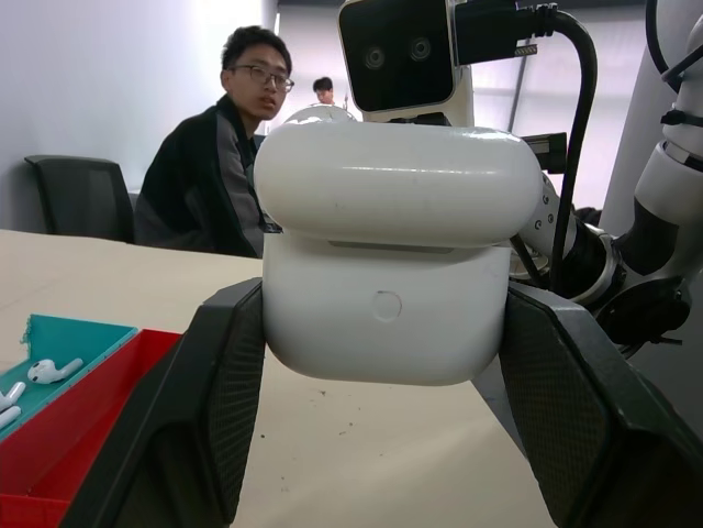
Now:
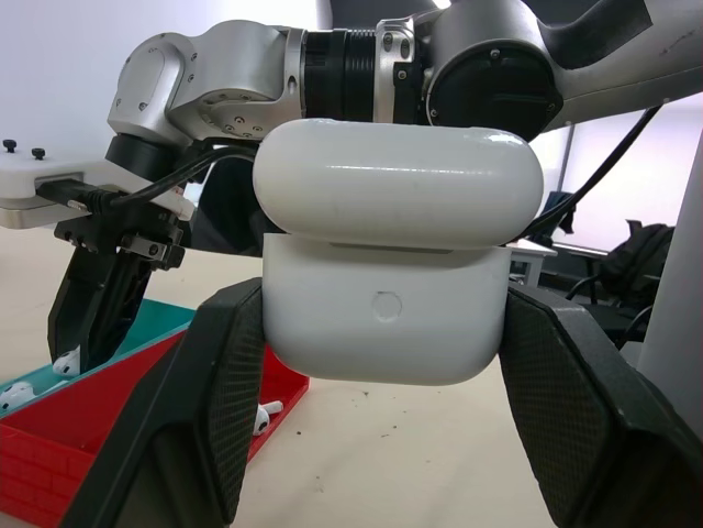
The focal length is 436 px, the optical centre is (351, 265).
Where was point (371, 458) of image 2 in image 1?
[333, 454]
